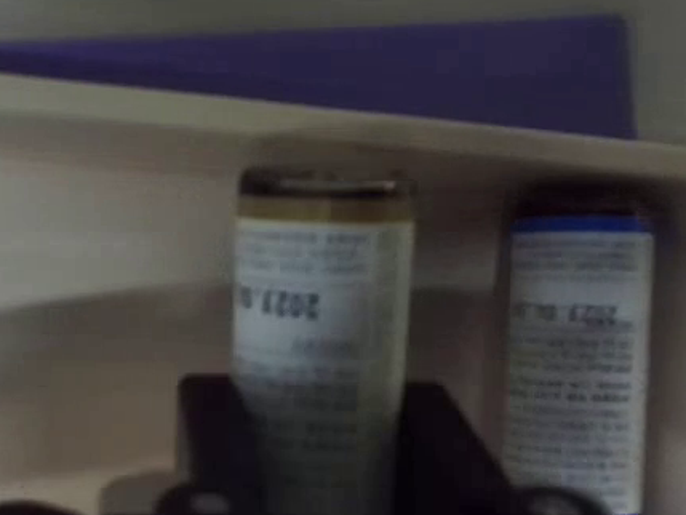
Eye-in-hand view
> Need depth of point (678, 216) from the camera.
About 22.3 centimetres
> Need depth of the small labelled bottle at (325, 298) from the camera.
About 15.4 centimetres
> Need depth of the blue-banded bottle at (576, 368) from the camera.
About 20.7 centimetres
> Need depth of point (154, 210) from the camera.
About 20.6 centimetres
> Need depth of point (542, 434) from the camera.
About 20.8 centimetres
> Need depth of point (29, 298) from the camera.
About 19.4 centimetres
